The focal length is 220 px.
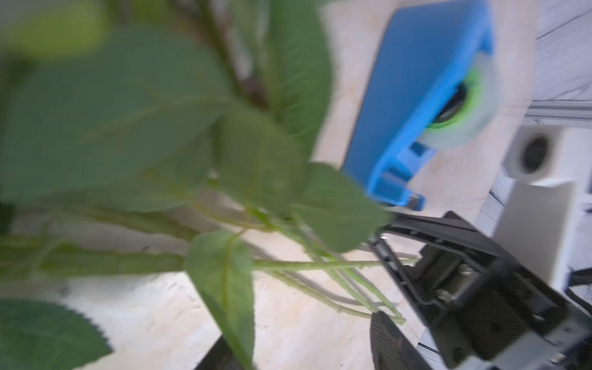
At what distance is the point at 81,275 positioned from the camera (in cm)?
7.3

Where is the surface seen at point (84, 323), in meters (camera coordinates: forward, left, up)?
(0.067, 0.064, -0.040)

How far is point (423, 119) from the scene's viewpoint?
119mm

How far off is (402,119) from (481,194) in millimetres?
506

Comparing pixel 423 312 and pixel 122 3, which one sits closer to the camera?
pixel 122 3

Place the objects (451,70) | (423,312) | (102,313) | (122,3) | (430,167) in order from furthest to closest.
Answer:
(430,167) → (423,312) → (451,70) → (102,313) → (122,3)

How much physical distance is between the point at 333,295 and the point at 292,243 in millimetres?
88

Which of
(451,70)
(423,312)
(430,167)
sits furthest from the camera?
(430,167)

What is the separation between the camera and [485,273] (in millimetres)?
107

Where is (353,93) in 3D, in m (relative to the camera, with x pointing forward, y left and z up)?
(0.129, -0.034, 0.051)

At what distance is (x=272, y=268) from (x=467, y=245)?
108 millimetres

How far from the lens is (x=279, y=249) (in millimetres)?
132

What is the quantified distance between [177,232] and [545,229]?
0.19 meters

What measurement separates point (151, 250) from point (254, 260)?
5.2 cm

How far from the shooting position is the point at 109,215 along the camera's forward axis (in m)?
0.07

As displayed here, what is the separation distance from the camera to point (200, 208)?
9.1 cm

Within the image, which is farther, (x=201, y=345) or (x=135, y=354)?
(x=201, y=345)

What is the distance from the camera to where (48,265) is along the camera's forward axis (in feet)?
0.23

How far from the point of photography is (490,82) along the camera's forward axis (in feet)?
0.37

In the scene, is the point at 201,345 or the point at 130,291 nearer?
the point at 130,291

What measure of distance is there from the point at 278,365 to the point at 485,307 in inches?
5.95

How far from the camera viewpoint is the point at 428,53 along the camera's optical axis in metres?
0.11

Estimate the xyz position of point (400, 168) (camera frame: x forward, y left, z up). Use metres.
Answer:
(0.144, -0.071, 0.010)
